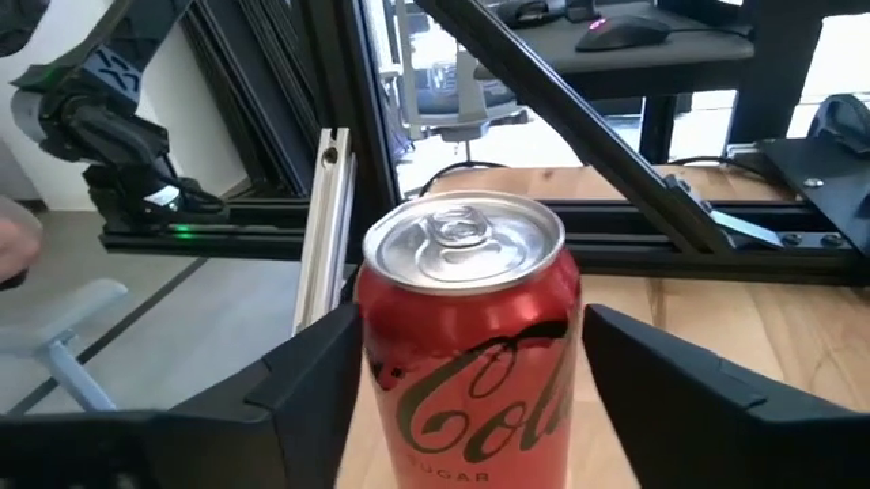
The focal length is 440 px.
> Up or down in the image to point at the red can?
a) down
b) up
b
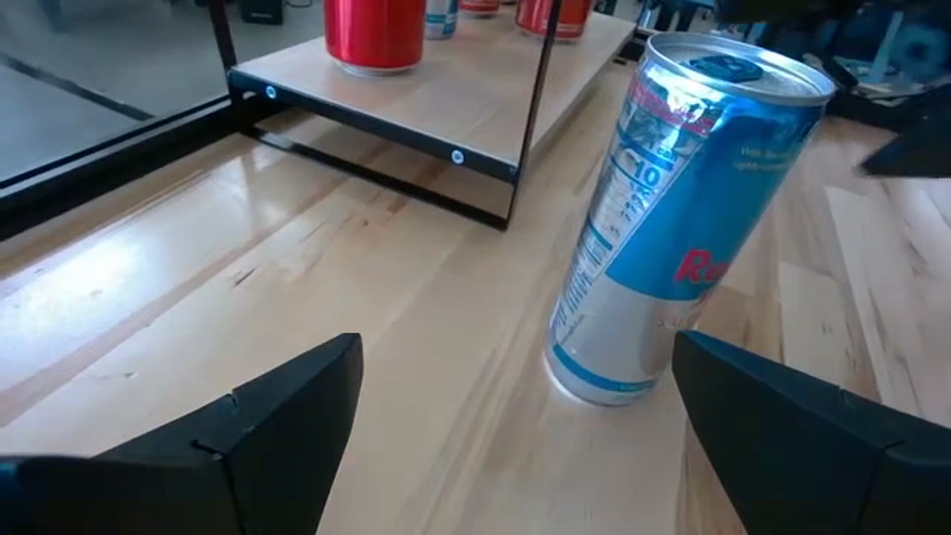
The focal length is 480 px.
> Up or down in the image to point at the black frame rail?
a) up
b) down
a
